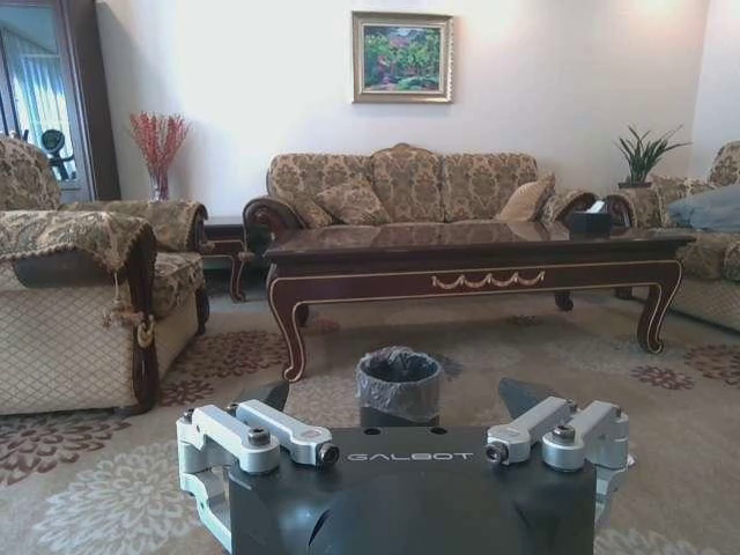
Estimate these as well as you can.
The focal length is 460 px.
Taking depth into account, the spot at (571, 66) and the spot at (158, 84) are 321 cm apart.
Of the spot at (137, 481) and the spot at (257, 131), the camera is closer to the spot at (137, 481).
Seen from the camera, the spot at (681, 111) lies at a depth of 387 cm.
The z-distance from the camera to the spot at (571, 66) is 367 cm.
